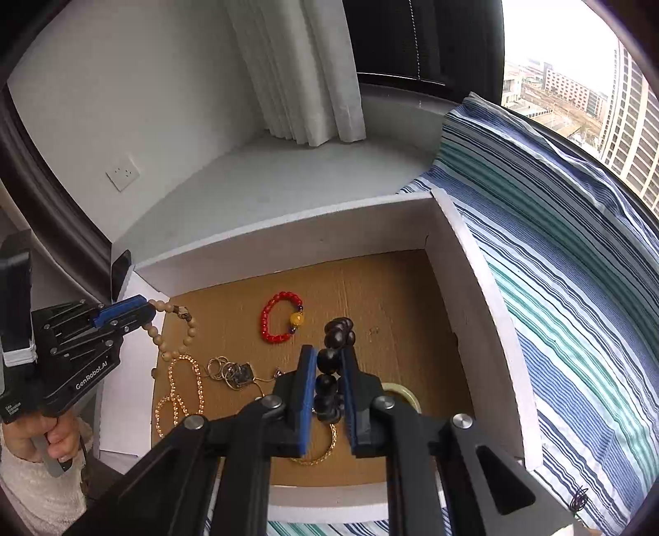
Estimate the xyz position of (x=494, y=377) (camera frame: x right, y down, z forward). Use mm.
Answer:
(146, 81, 174)

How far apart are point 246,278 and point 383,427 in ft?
1.128

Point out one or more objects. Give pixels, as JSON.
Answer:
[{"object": "glossy black bead bracelet", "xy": [330, 379]}, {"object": "striped cloth", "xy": [568, 297]}]

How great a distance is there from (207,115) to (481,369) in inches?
34.08

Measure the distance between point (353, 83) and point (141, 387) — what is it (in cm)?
71.0

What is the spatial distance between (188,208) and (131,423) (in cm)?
51.2

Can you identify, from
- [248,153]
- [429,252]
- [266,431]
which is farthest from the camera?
[248,153]

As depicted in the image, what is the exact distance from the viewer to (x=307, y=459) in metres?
0.229

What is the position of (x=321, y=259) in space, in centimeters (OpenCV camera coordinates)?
(-0.7, -3.4, 35.9)

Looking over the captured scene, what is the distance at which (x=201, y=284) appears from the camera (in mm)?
379

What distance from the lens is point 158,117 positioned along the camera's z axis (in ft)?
1.577

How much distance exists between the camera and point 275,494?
20.9 cm

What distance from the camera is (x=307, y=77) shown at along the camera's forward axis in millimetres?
419

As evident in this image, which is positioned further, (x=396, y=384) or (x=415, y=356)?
(x=415, y=356)

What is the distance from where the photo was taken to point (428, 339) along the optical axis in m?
0.276

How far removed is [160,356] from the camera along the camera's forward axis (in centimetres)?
33.6

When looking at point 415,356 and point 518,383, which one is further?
point 415,356

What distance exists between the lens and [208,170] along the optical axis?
0.657 metres
